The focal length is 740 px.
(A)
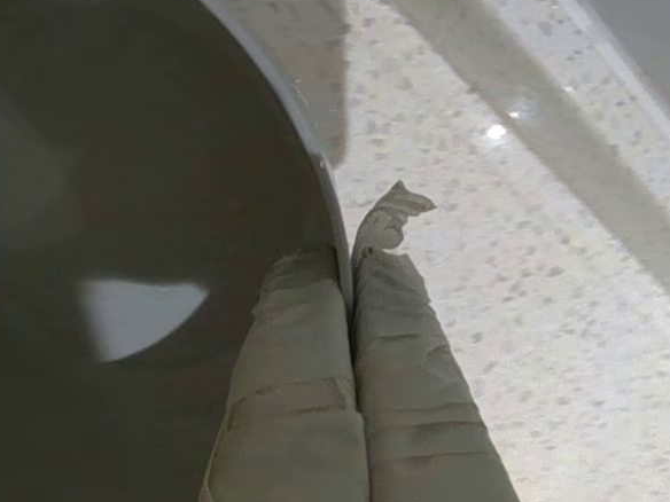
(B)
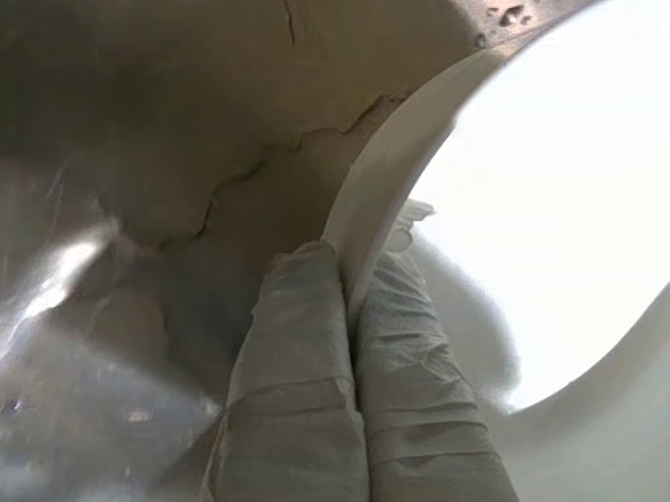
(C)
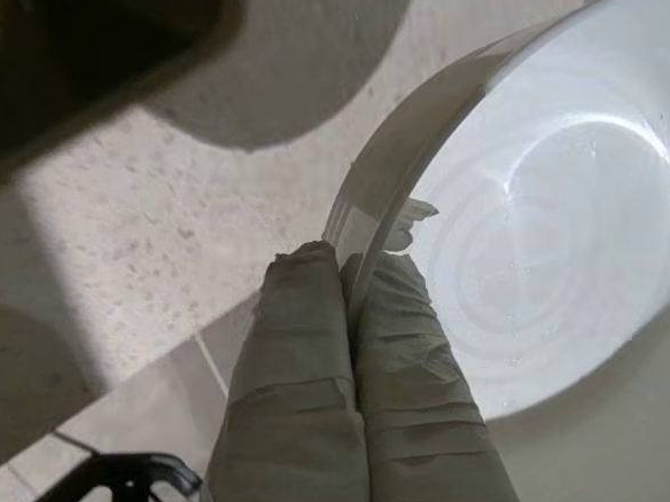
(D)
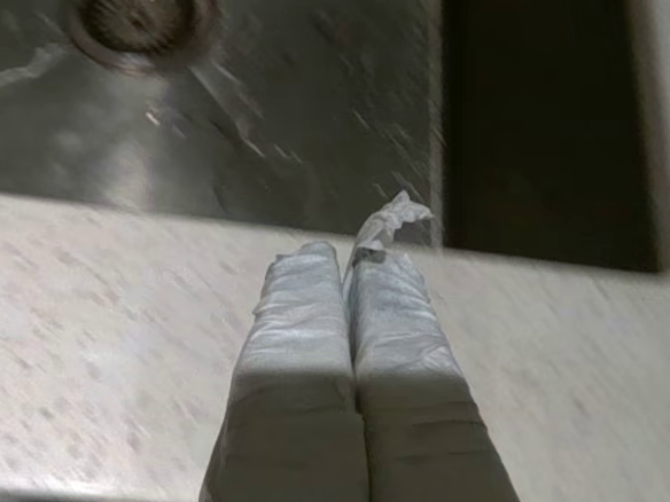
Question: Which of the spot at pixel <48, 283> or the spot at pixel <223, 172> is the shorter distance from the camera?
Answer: spot at pixel <48, 283>

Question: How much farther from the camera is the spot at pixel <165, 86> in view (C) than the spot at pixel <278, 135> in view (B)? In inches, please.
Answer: 2.9

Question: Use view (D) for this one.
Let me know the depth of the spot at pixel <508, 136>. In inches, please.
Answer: 18.5

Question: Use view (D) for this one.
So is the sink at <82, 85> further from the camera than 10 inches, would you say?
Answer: Yes

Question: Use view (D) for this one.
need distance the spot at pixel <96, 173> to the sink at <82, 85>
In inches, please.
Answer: 3.0

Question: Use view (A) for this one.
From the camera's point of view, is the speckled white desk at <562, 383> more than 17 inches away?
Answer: No

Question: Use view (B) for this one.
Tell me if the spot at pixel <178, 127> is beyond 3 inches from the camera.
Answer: Yes

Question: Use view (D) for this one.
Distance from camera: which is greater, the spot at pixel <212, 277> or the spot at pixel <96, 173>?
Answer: spot at pixel <96, 173>

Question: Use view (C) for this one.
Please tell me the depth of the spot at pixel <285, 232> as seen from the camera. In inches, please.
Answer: 12.2

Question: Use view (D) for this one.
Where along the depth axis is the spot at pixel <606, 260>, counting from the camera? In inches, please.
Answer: 13.2

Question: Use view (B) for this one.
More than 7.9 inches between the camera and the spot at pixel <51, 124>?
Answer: No

